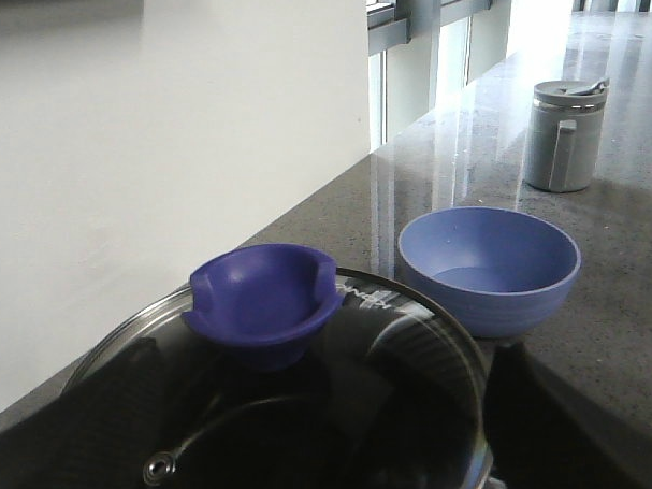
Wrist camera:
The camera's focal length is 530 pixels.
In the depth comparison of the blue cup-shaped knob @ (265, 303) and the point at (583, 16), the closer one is the blue cup-shaped knob @ (265, 303).
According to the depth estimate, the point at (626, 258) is 54 cm from the camera.
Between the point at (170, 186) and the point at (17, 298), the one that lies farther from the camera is the point at (170, 186).
